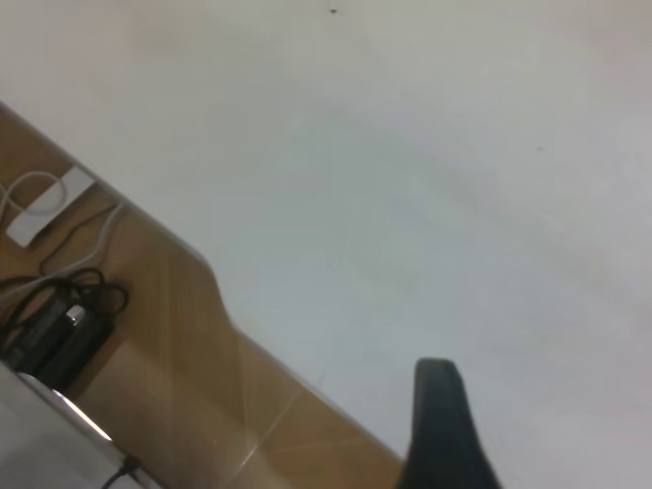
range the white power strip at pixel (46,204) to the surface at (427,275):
121.9 centimeters
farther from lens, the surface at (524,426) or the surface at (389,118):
the surface at (389,118)
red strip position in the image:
not in frame
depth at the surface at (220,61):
52.0 centimeters
